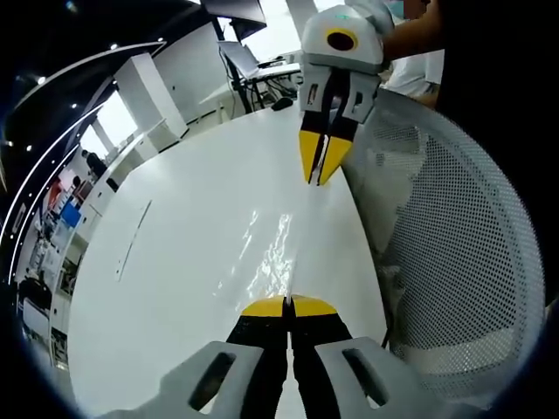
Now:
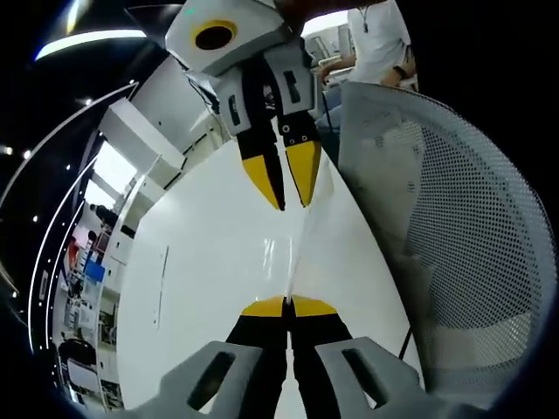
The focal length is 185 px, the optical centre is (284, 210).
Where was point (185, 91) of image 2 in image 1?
[209, 62]
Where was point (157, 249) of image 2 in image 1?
[139, 202]
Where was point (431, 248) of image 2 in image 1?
[416, 250]
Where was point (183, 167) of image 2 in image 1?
[183, 136]
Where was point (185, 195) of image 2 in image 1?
[181, 159]
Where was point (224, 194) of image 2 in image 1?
[222, 162]
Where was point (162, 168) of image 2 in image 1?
[163, 132]
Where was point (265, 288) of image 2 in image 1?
[241, 257]
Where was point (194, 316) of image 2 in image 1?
[159, 273]
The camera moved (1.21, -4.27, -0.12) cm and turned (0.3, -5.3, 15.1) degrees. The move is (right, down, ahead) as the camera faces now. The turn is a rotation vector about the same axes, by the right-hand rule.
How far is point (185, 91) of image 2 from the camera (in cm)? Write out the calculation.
Same point in image 1: (209, 62)
Lens distortion: too large to triangulate
Estimated depth ≈ 335.4 cm
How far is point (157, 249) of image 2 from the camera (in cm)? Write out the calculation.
Same point in image 1: (139, 202)
Lens distortion: too large to triangulate
Estimated depth ≈ 61.2 cm
